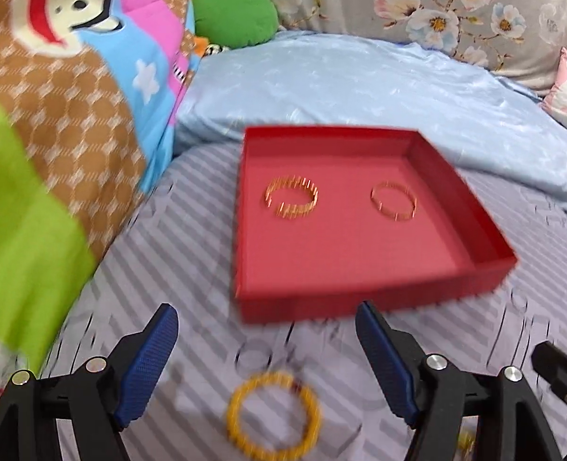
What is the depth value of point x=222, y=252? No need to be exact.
10 in.
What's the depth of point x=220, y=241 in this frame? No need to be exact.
11 in.
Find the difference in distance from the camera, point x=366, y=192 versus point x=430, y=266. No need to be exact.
3 in.
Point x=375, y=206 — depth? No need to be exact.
12 in.
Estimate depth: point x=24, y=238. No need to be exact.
7 in.
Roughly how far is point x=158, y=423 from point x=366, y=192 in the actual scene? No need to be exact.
12 in.
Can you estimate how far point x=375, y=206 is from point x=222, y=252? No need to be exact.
7 in.
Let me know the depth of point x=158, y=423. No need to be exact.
6 in.
